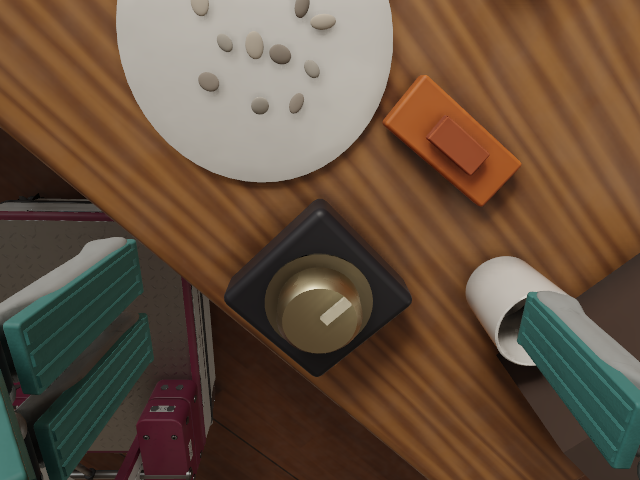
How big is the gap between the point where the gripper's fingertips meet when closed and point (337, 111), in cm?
31.3

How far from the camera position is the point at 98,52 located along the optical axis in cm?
39.0

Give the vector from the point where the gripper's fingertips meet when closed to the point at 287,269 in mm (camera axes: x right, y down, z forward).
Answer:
(-37, 8, 283)

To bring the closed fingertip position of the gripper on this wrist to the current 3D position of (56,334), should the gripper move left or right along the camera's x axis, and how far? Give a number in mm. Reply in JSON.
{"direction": "left", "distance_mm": 62}

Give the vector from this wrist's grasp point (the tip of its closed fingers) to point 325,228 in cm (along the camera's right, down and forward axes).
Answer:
(0.2, -3.3, 27.1)

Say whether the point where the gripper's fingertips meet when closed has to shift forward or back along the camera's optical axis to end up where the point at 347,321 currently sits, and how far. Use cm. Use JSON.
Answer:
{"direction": "forward", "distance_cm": 26.6}

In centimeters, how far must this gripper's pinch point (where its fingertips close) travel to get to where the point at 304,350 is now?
29.2

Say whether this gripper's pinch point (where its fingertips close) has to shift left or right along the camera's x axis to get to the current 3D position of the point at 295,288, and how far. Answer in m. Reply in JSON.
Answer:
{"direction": "left", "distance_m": 0.027}

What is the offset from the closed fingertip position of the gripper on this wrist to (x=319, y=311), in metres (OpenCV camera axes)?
(-0.004, 0.046, 0.260)

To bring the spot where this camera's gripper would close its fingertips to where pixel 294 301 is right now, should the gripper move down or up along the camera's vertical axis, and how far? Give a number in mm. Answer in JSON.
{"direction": "down", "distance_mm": 36}

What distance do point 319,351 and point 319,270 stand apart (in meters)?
0.082

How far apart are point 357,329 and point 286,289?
81mm

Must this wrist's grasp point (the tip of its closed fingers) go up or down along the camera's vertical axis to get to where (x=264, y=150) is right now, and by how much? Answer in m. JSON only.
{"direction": "up", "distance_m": 0.114}

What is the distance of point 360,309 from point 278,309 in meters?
0.080

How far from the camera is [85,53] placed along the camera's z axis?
391 mm

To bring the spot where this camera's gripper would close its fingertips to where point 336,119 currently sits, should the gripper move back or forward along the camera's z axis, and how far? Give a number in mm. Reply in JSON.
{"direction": "forward", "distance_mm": 277}

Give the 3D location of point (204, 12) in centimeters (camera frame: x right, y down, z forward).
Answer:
(-10.5, -20.6, 36.9)

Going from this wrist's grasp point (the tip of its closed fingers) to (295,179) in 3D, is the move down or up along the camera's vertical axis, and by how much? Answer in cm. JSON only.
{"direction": "up", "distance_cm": 8.7}

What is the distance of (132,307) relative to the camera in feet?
3.611

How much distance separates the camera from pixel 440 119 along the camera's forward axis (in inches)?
15.72
